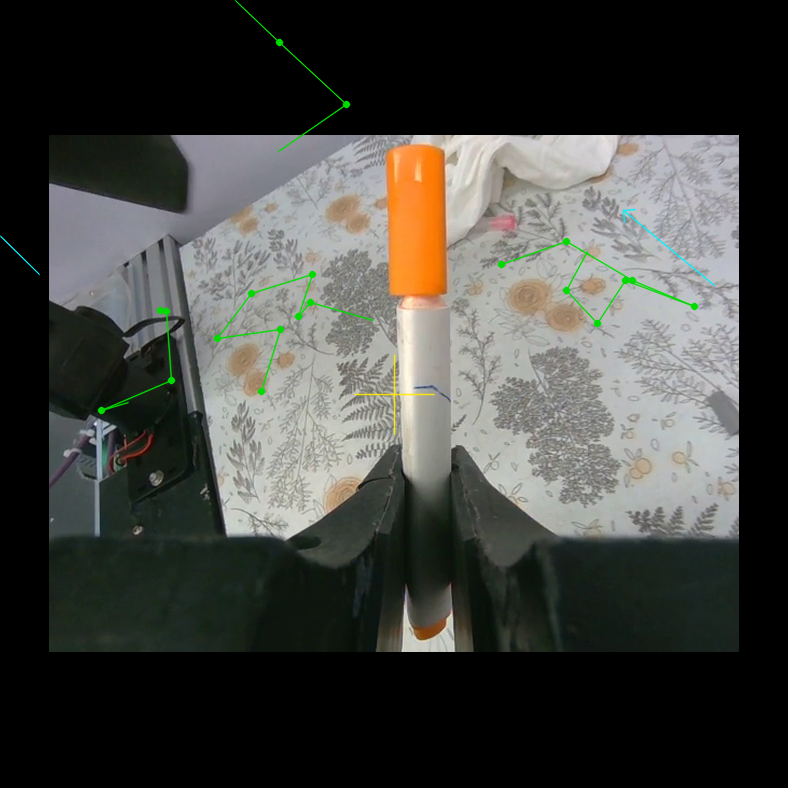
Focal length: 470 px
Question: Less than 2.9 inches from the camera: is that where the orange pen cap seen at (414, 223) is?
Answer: No

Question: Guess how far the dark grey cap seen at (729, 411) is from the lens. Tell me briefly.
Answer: It's roughly 11.8 inches from the lens.

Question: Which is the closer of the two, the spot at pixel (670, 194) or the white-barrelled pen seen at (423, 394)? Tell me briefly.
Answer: The white-barrelled pen seen at (423, 394), by the look of it.

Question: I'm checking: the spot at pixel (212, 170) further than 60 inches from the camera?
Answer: No

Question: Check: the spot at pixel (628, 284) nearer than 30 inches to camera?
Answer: Yes

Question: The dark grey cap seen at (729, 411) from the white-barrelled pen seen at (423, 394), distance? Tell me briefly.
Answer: Best guess: 11.6 inches.

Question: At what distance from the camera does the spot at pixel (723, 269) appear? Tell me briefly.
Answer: The spot at pixel (723, 269) sits about 13.8 inches away.

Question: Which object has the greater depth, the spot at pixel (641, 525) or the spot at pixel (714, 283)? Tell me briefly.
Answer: The spot at pixel (714, 283) is deeper.

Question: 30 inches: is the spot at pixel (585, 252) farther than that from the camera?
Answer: No

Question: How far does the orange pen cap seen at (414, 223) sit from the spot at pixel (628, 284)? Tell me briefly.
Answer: Best guess: 13.6 inches.

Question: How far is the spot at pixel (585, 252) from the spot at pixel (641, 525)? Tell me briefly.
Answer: Around 9.6 inches, point to point.

